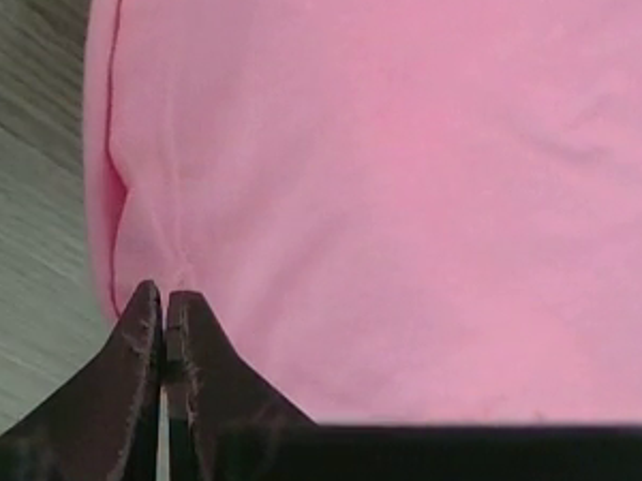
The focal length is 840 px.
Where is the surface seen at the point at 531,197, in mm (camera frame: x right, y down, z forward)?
(71, -15, 300)

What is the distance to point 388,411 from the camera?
30.2 centimetres

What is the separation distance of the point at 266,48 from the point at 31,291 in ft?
0.317

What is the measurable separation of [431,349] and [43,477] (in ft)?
0.896

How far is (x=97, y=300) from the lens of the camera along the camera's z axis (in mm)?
239

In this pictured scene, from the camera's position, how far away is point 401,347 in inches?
11.65

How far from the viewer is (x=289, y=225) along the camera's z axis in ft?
0.854

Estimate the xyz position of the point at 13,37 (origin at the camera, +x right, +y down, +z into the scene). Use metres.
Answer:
(-0.079, -0.053, 0.207)

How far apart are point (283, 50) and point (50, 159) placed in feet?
0.239

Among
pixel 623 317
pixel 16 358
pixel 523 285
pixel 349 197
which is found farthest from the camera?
pixel 623 317

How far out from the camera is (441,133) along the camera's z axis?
0.900 ft

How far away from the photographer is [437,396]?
12.21 inches

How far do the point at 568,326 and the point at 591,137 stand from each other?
7.2 centimetres

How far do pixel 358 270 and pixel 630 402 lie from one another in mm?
148

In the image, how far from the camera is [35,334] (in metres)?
0.236

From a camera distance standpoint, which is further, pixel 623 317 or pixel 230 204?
pixel 623 317

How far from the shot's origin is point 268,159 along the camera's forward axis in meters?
0.250

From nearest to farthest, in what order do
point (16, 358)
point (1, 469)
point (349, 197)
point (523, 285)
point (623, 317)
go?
point (1, 469)
point (16, 358)
point (349, 197)
point (523, 285)
point (623, 317)

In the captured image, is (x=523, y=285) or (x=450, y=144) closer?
(x=450, y=144)

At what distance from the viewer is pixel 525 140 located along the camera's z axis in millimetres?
290

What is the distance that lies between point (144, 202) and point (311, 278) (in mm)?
64

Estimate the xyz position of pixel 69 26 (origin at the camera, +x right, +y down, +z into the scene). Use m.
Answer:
(-0.066, -0.056, 0.212)
